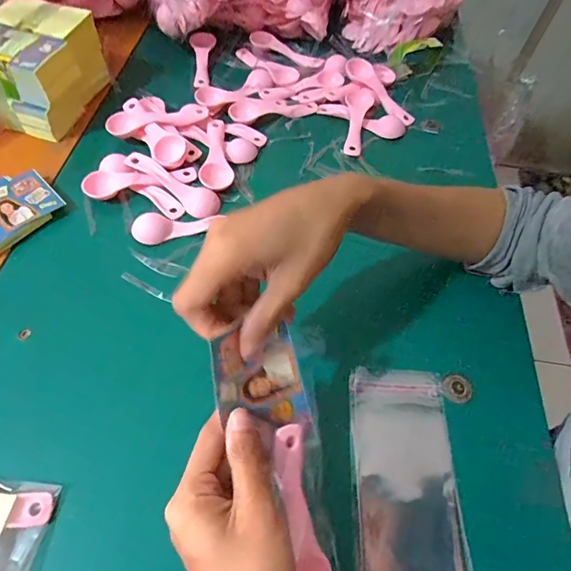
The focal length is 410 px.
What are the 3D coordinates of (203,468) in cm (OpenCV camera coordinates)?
(-4.4, 9.8, 21.7)

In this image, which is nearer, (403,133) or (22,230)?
(22,230)

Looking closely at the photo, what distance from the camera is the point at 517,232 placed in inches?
12.49

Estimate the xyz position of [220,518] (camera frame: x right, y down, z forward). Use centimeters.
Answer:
(-3.3, 11.7, 20.3)

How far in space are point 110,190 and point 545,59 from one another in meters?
0.693

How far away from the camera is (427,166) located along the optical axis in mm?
499

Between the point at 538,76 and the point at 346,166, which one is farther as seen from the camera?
the point at 538,76

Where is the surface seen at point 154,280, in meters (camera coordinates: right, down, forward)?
(-0.121, -0.005, 0.374)

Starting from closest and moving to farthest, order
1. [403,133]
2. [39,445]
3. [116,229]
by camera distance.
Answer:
1. [39,445]
2. [116,229]
3. [403,133]

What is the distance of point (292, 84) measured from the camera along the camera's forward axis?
0.524 meters

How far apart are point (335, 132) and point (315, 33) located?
18.7 centimetres

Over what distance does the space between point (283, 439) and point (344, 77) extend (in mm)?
459

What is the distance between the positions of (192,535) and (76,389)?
185 millimetres

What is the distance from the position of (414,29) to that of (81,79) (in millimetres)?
440

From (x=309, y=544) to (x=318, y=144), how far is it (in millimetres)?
392

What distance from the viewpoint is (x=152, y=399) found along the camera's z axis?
34.0 cm

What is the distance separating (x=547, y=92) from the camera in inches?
24.58

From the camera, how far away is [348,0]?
1.883 feet

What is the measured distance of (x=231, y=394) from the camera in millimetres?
238

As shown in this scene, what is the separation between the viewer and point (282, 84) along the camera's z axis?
52.4cm

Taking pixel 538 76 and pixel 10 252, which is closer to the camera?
pixel 10 252

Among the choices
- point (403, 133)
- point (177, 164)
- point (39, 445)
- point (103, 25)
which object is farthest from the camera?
point (103, 25)

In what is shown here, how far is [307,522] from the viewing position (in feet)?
0.829
